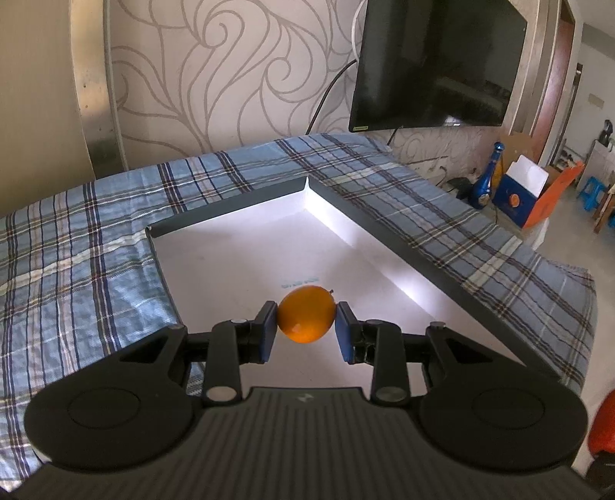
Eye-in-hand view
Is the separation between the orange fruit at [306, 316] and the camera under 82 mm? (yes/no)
no
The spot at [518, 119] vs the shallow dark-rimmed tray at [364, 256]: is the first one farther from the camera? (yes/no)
yes
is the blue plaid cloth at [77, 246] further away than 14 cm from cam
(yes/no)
yes
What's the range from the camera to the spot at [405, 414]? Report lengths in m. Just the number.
0.053
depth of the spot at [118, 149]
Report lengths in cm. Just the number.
36.8
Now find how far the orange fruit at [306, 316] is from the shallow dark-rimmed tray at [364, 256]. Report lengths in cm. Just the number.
14.3
